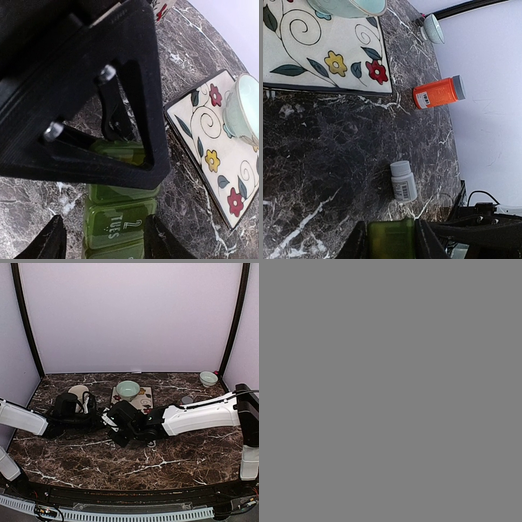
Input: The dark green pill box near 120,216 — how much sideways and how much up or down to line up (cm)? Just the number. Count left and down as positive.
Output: (-0.8, -1.0)
